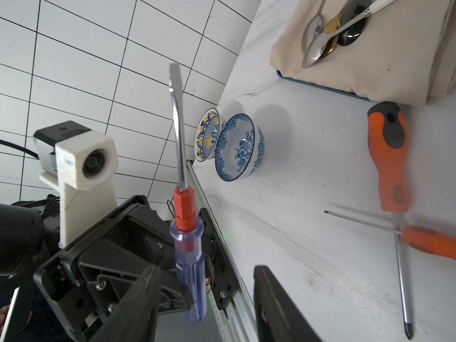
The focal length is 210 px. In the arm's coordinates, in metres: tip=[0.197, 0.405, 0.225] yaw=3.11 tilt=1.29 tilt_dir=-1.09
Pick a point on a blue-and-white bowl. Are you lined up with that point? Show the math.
Blue-and-white bowl: at (240, 145)
Going straight down, the gripper lands at: (409, 285)
Gap right in the picture ≈ -0.182 m
Gap up in the picture ≈ 0.232 m
Picture right, in the arm's axes = (cos(yaw), sin(yaw)) = (cos(3.11), sin(3.11)) = (-1.000, 0.032)
Picture up, in the arm's axes = (-sin(yaw), cos(yaw)) = (-0.032, -1.000)
Move = gap right * picture right + gap up * picture up = -0.182 * (-1.000, 0.032) + 0.232 * (-0.032, -1.000) = (0.175, -0.238) m
Goal = tip + move = (0.197, 0.405) + (0.175, -0.238) = (0.372, 0.167) m
Distance to move = sqrt(0.175^2 + (-0.238)^2) = 0.295 m
Lined up (within 0.02 m)? 0.295 >= 0.02, so no
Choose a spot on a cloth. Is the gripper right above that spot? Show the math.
Cloth: at (412, 50)
Going straight down, the gripper lands at: (409, 285)
Gap right in the picture ≈ 0.086 m
Gap up in the picture ≈ 0.175 m
Picture right, in the arm's axes = (cos(yaw), sin(yaw)) = (cos(3.11), sin(3.11)) = (-1.000, 0.032)
Picture up, in the arm's axes = (-sin(yaw), cos(yaw)) = (-0.032, -1.000)
Move = gap right * picture right + gap up * picture up = 0.086 * (-1.000, 0.032) + 0.175 * (-0.032, -1.000) = (-0.092, -0.172) m
Goal = tip + move = (0.197, 0.405) + (-0.092, -0.172) = (0.105, 0.233) m
Distance to move = sqrt((-0.092)^2 + (-0.172)^2) = 0.195 m
Lined up (within 0.02 m)? 0.195 >= 0.02, so no
